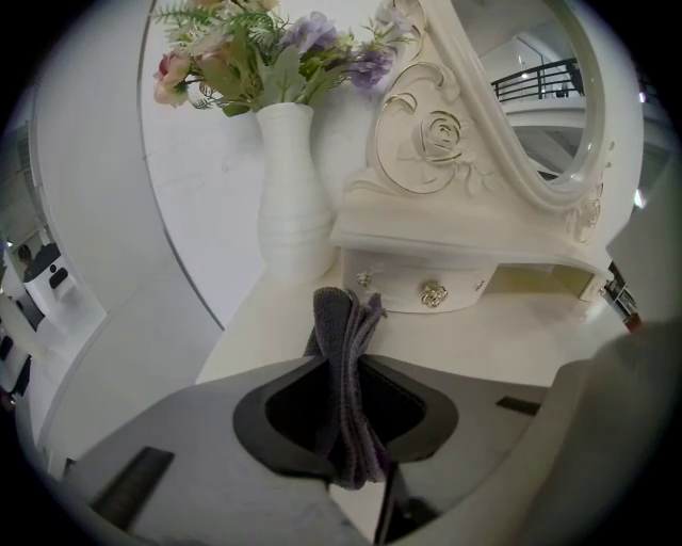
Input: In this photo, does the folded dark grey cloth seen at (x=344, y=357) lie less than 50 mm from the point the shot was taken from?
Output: Nope
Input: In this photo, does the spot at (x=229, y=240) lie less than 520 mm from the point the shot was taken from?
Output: Yep
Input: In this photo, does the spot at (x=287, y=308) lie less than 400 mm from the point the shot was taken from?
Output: Yep
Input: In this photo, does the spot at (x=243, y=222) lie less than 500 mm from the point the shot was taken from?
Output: Yep
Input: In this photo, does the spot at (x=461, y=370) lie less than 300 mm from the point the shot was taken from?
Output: Yep
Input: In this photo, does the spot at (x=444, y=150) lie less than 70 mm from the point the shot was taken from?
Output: Nope
